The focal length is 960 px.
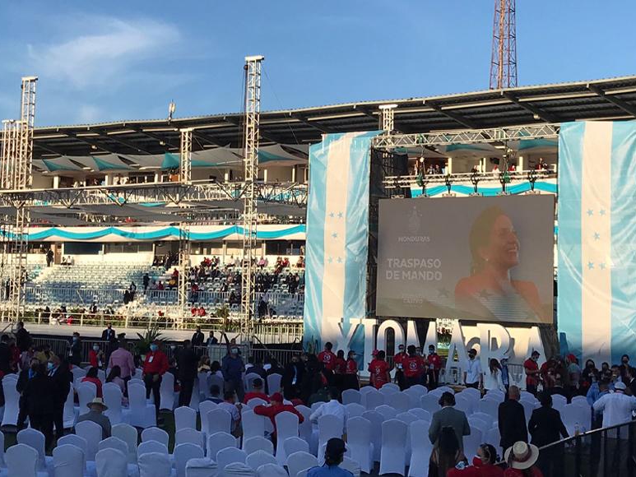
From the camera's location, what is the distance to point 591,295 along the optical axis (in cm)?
2268

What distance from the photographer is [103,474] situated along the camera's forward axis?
8596 mm

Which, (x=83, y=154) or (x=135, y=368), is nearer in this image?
(x=135, y=368)

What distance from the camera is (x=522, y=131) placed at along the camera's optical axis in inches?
949

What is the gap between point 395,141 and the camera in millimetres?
25972

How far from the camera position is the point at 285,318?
39950 millimetres

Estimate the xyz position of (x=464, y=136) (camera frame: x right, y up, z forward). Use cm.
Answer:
(390, 273, 2557)

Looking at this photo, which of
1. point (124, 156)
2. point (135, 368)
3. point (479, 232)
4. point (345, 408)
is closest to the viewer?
point (345, 408)

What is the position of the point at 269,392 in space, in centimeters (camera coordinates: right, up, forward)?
(-87, -278, 1735)

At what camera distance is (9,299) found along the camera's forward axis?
4067 cm

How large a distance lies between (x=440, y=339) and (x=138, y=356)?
13636mm

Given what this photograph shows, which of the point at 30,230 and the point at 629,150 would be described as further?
the point at 30,230

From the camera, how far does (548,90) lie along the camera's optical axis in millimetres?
35708

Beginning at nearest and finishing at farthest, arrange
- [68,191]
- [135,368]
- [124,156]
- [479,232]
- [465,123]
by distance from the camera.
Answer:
1. [135,368]
2. [479,232]
3. [68,191]
4. [465,123]
5. [124,156]

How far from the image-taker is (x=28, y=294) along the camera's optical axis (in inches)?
1917

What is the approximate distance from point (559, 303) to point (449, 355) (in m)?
2.97

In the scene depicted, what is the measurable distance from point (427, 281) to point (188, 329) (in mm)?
15335

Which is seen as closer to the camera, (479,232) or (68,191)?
(479,232)

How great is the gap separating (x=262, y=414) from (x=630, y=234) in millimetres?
13310

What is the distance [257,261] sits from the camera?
49.6 metres

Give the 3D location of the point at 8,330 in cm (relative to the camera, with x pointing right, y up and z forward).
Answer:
(-1131, -335, 3550)

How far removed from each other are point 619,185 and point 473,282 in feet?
13.9

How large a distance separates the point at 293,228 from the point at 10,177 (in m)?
14.4
